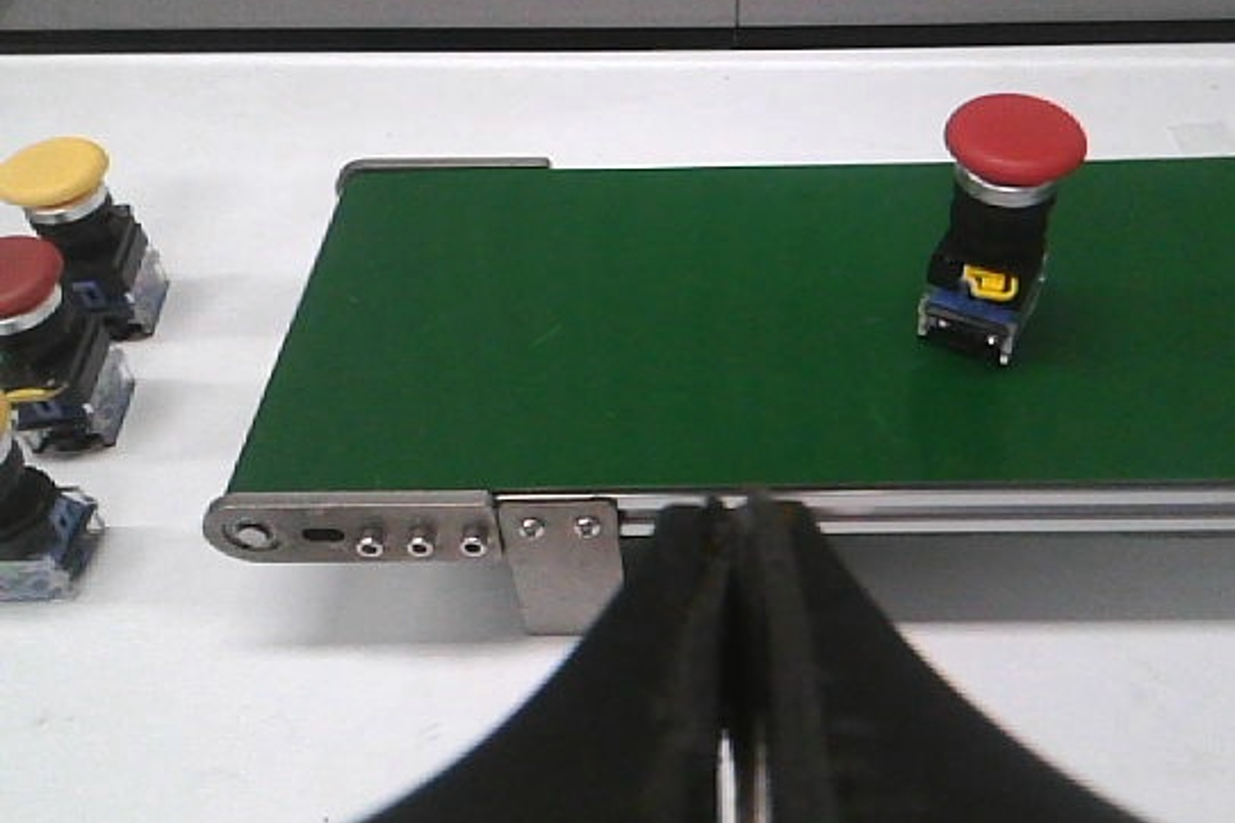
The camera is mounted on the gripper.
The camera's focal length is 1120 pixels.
What's the z-distance of the yellow button at (53, 174) from the camera? It's 40.6 cm away.
Width of the red button at (1010, 140) please. I'd estimate 3.9 cm.
What's the camera depth reading for the red button at (1010, 140)? About 31.8 cm from the camera.
